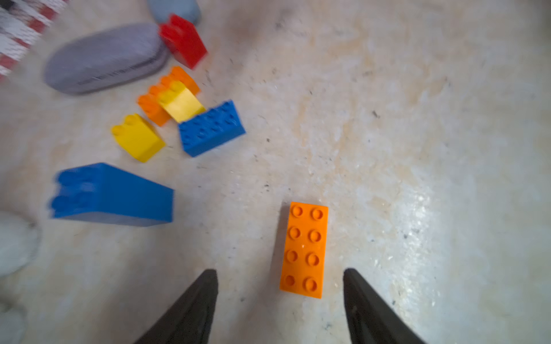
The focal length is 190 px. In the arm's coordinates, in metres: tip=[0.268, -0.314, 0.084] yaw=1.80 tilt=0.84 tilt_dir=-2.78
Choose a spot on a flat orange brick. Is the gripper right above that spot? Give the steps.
Flat orange brick: at (304, 250)
Where the gripper would land: (288, 267)
Offset right in the image ≈ 0.012 m
Offset up in the image ≈ 0.012 m
Image right, in the arm's axes = (cos(yaw), sin(yaw)) = (cos(1.80), sin(1.80)) = (-0.227, 0.974)
Image up, in the arm's axes = (-sin(yaw), cos(yaw)) = (-0.974, -0.227)
Move = offset right × image right + offset up × image up = 0.012 × (-0.227, 0.974) + 0.012 × (-0.974, -0.227) = (-0.014, 0.009) m
Goal = tip + move = (0.268, -0.314) + (-0.014, 0.009) = (0.254, -0.305) m
Length of the move = √((-0.014)² + 0.009²) = 0.017 m
Lined up (within 0.02 m)? 0.017 < 0.02, so yes
